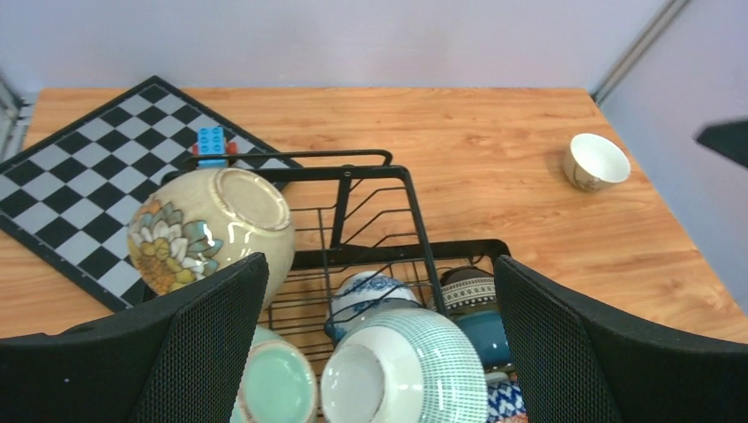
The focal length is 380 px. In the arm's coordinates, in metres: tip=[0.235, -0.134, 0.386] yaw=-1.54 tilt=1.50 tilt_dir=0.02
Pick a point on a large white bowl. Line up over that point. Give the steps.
Large white bowl: pixel (403, 370)
Where the gripper would land: (346, 342)
Error right in the image ≈ 0.030 m
Error up in the image ≈ -0.019 m
Image right, in the arm's axes = (cos(yaw), sin(yaw)) = (cos(-1.54), sin(-1.54)) = (0.031, -1.000)
Image up, in the arm's axes = (-sin(yaw), cos(yaw)) = (1.000, 0.031)
Move = error right × image right + error up × image up = 0.030 × (0.031, -1.000) + (-0.019) × (1.000, 0.031) = (-0.018, -0.031) m
New position = tip + move = (0.235, -0.134) + (-0.018, -0.031) = (0.217, -0.165) m
Length of the move = √((-0.018)² + (-0.031)²) = 0.036 m
Lined up before moving (within 0.02 m)? 0.036 ≥ 0.02, so no
